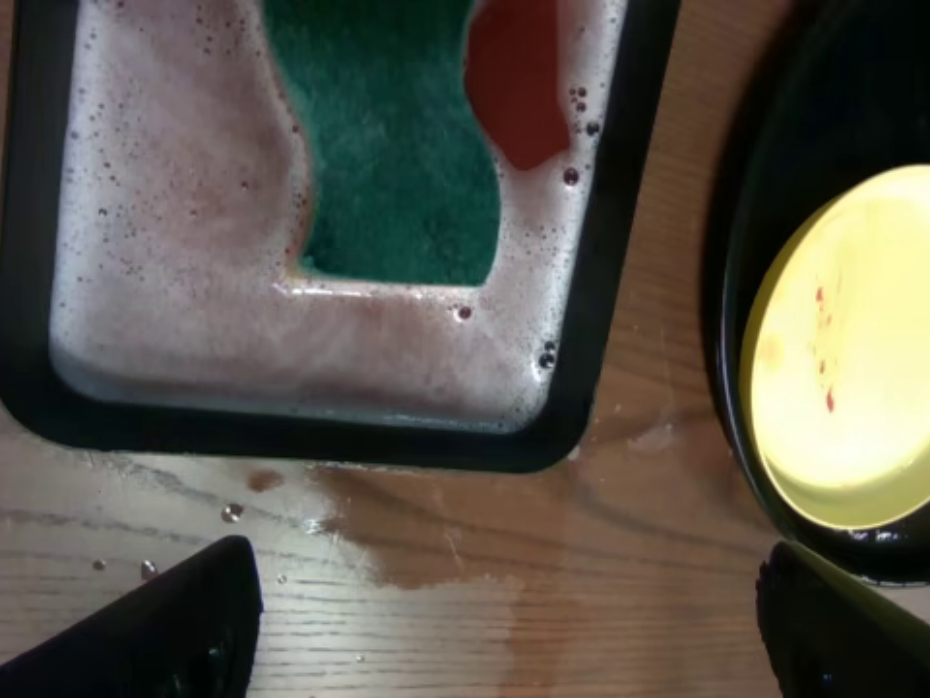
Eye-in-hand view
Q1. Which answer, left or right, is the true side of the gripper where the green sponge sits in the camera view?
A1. Left.

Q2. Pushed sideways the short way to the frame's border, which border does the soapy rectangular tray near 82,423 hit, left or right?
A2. Left.

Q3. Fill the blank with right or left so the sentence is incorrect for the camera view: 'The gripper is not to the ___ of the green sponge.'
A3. Right.

